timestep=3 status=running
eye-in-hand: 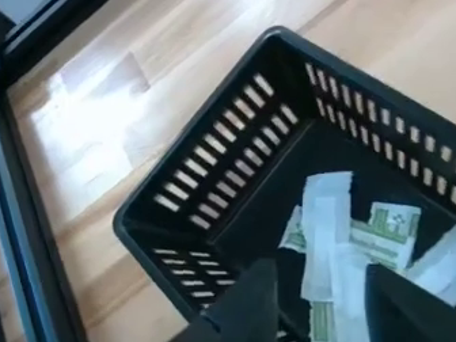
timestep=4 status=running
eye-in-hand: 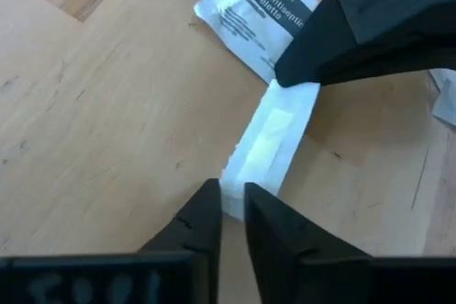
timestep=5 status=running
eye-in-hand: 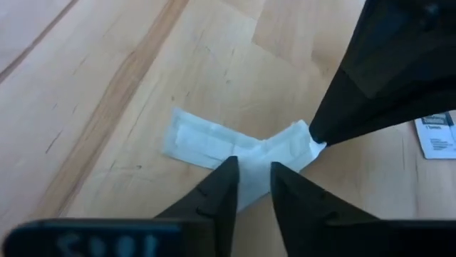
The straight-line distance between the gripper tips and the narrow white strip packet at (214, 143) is 0.9 inches.
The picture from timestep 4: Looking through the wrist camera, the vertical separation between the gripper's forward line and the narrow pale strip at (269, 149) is 0.5 inches up.
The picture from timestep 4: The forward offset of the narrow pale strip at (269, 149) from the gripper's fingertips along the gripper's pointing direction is 0.5 inches.
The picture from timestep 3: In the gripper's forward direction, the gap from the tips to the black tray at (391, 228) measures 3.1 inches.
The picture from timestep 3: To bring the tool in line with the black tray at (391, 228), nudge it right.
